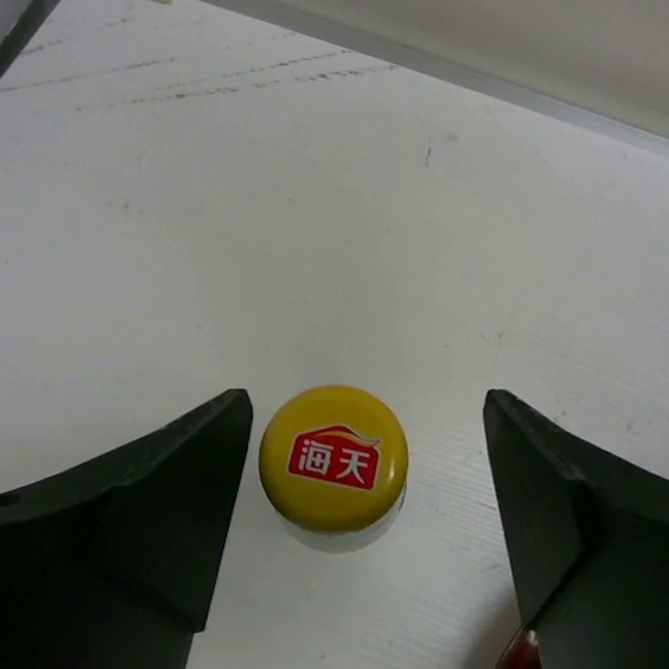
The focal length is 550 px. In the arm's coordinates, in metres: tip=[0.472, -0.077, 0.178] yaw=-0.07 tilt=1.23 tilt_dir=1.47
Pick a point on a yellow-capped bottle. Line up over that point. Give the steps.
Yellow-capped bottle: pixel (333, 457)
Going straight down, the gripper lands at: (365, 402)
Gap right in the image ≈ -0.009 m
Gap up in the image ≈ -0.019 m
Image right, in the arm's axes = (cos(yaw), sin(yaw)) = (cos(-0.07), sin(-0.07)) = (0.998, -0.070)
Image up, in the arm's axes = (-sin(yaw), cos(yaw)) = (0.070, 0.998)
Move = gap right * image right + gap up * image up = -0.009 * (0.998, -0.070) + (-0.019) * (0.070, 0.998) = (-0.010, -0.018) m
Goal = tip + move = (0.472, -0.077) + (-0.010, -0.018) = (0.462, -0.095) m
Length of the move = sqrt((-0.010)^2 + (-0.018)^2) = 0.021 m
Lined up already (within 0.02 m)? 0.021 >= 0.02, so no
